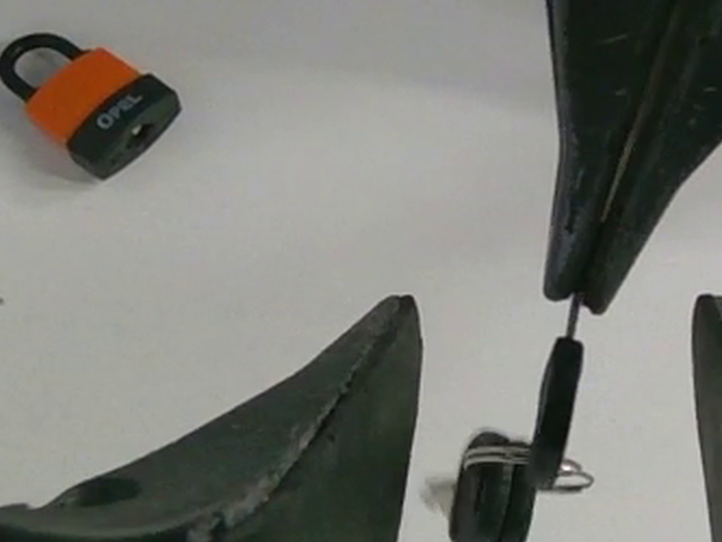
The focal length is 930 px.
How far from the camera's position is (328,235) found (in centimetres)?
41.5

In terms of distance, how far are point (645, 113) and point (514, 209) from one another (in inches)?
11.58

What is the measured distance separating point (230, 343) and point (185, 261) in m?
0.040

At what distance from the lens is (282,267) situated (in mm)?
408

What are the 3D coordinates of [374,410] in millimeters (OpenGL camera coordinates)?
(2, -16, -111)

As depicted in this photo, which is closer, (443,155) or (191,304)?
(191,304)

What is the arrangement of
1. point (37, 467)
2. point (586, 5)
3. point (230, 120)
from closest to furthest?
point (586, 5) → point (37, 467) → point (230, 120)

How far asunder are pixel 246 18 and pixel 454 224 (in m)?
0.140

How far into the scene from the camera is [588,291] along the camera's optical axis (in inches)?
6.51

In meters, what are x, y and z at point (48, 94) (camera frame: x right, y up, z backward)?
(-0.123, 0.073, -0.409)

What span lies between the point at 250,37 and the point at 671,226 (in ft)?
0.712

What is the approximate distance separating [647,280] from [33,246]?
258 millimetres

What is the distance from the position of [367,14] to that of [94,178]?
0.146 metres

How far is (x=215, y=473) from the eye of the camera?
8.5 centimetres

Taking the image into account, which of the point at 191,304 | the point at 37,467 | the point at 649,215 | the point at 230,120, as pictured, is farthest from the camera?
the point at 230,120

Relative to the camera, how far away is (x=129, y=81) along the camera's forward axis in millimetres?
409

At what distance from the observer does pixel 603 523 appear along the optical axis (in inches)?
14.86

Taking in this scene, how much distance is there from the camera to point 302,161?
427 mm

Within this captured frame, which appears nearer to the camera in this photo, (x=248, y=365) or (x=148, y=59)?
(x=248, y=365)

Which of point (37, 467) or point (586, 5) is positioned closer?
point (586, 5)

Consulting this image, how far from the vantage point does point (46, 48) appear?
43.2 centimetres

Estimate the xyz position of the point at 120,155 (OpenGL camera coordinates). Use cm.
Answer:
(-9.5, 4.8, -40.8)

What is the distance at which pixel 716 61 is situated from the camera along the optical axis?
12.0cm
